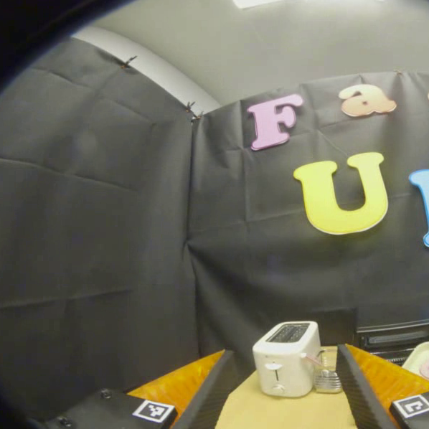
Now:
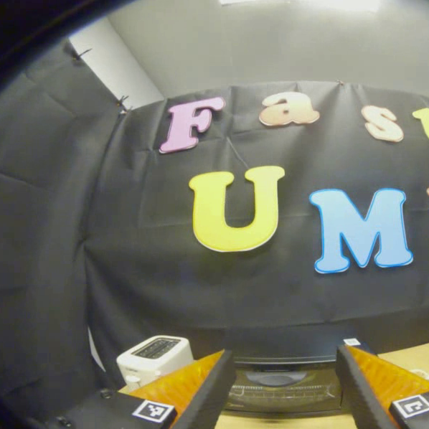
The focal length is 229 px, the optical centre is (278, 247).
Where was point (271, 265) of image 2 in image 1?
[383, 243]
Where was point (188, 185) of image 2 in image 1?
[292, 176]
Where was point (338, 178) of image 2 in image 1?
[427, 159]
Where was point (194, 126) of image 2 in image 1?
[280, 123]
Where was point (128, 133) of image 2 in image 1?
[211, 135]
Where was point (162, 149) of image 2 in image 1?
[254, 146]
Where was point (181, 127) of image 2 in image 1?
[267, 124]
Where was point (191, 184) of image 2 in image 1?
[295, 174]
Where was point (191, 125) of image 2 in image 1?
[278, 122]
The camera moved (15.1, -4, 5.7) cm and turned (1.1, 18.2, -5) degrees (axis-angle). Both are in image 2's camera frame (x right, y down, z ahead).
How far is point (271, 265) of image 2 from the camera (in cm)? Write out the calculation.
Same point in image 1: (383, 243)
Lens distortion: too large to triangulate
Estimated depth ~ 73.6 cm
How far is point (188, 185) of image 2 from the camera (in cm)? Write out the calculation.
Same point in image 1: (292, 176)
Lens distortion: too large to triangulate
Estimated depth ~ 80.0 cm
